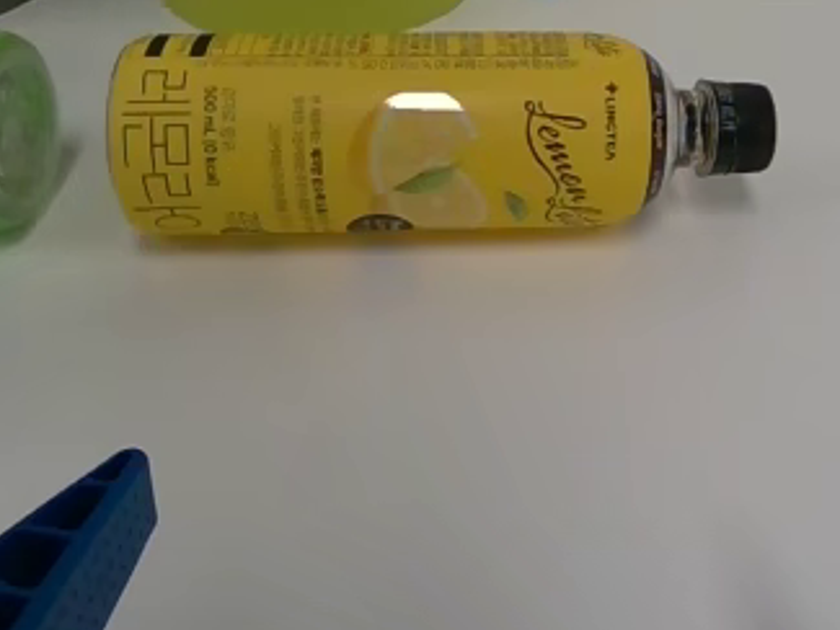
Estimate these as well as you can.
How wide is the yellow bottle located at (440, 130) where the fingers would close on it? 6 cm, roughly.
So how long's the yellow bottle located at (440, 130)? around 20 cm
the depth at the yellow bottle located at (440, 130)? The camera is 30 cm from the yellow bottle located at (440, 130).
